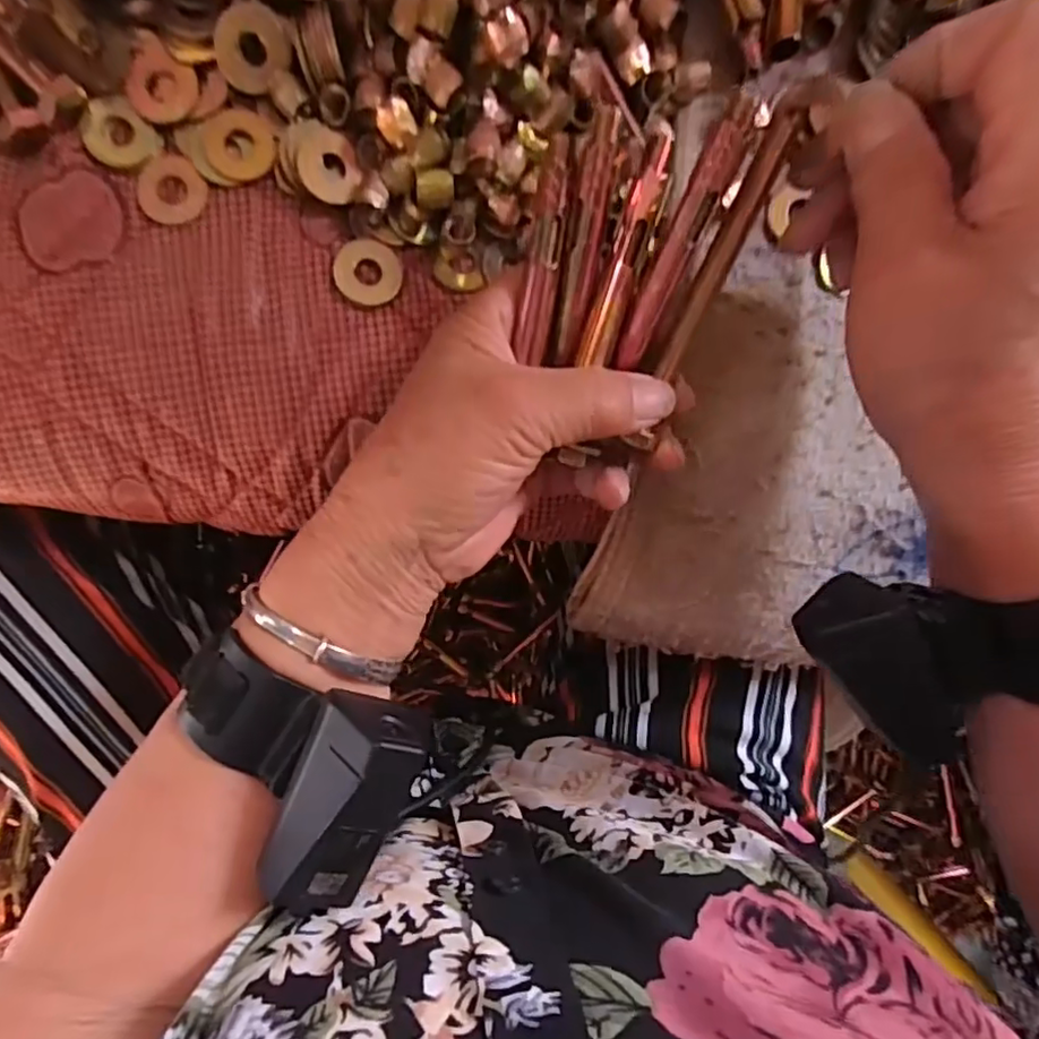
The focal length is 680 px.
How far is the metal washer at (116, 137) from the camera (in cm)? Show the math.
Edges: (87, 104), (144, 163)
Physical size ≈ 2.9 cm
Size in the image = √((144 - 87)² + (163 - 104)²) = 82 px
Depth = focal length · physical size / size in the image = 680 · 2.9 / 82 = 24.0 cm
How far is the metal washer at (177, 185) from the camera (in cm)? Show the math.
Edges: (170, 153), (170, 226)
Physical size ≈ 2.6 cm
Size in the image = 226 - 153 = 73 px
Depth = focal length · physical size / size in the image = 680 · 2.6 / 73 = 24.2 cm
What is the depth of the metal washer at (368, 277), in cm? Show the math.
Edges: (331, 272), (404, 272)
Physical size ≈ 2.6 cm
Size in the image = 404 - 331 = 73 px
Depth = focal length · physical size / size in the image = 680 · 2.6 / 73 = 24.2 cm
